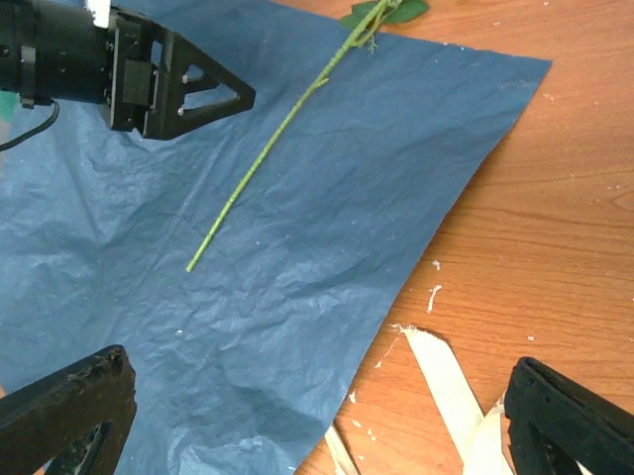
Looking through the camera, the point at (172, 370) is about 13.9 inches away.
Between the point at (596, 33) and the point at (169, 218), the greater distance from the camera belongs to the point at (169, 218).
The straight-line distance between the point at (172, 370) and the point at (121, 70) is 10.1 inches.
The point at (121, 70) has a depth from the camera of 8.9 inches.
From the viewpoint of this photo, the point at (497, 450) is 8.7 inches away.
